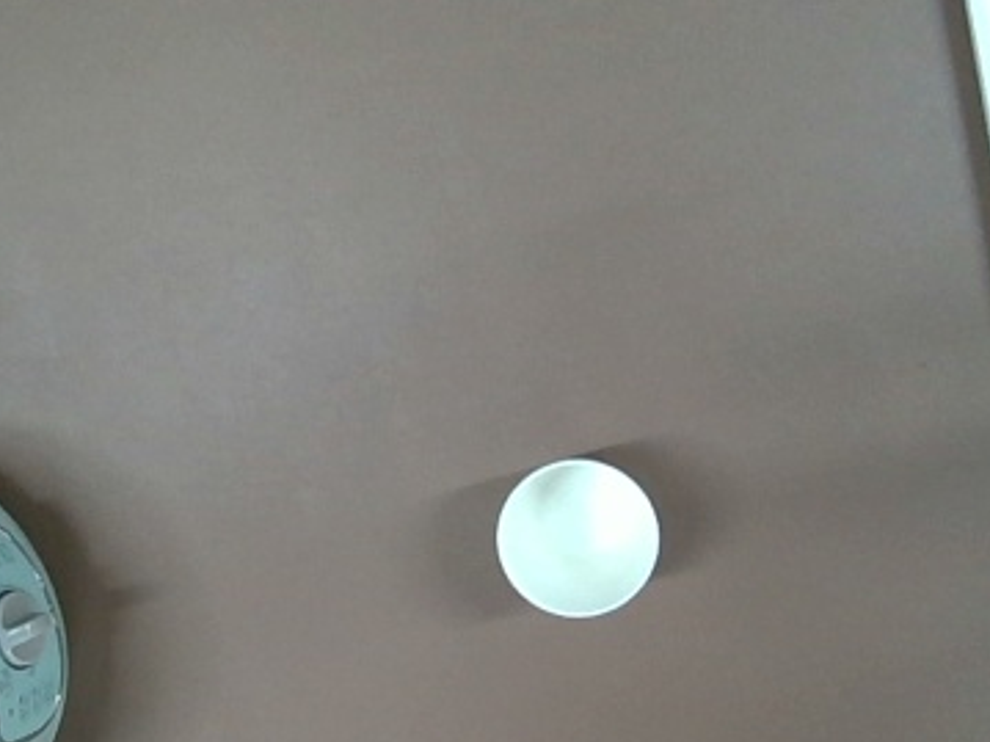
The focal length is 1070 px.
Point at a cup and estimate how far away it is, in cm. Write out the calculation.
Pixel: (580, 536)
Edges: (497, 537), (657, 537)
Apparent span = 657 − 497 = 160 px
True span ≈ 7.7 cm
Distance from the camera = focal length × true span / apparent span = 1070 × 7.7 / 160 = 51.5 cm
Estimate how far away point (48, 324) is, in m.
0.60
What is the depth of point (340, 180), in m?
0.57
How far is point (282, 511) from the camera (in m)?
0.61
